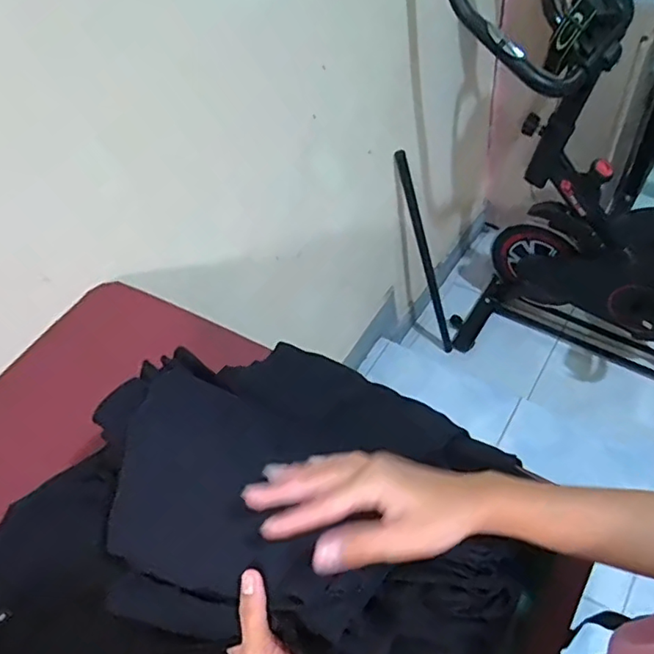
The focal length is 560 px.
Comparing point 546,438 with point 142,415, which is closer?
point 142,415

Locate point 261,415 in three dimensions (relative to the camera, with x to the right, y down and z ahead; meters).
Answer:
(-0.050, 0.074, 0.465)

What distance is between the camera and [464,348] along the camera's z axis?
1642mm

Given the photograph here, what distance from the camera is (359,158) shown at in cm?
116.1

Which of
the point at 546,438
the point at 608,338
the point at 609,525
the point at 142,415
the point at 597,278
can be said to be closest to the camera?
the point at 609,525

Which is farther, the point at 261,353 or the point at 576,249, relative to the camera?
the point at 576,249

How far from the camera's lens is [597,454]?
3.945 feet

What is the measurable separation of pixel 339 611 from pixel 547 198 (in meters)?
1.228

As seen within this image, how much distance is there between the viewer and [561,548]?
1.084 ft

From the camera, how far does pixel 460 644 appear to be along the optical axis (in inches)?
14.43

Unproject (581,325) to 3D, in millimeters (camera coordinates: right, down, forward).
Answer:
(756, -4, 1571)

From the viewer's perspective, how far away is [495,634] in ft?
1.286

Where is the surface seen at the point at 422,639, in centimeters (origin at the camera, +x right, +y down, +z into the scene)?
(6.6, 22.1, 37.0)

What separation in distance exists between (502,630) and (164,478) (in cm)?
27.9

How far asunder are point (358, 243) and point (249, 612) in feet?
3.172

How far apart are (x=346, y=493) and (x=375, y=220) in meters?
0.991

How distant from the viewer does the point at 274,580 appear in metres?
0.366

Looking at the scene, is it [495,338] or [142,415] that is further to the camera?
[495,338]

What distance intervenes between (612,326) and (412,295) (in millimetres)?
586

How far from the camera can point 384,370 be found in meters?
1.417

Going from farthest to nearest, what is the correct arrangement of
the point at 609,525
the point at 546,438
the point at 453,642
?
the point at 546,438
the point at 453,642
the point at 609,525

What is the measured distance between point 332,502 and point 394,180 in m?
1.033

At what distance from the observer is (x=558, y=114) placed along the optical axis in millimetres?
1150
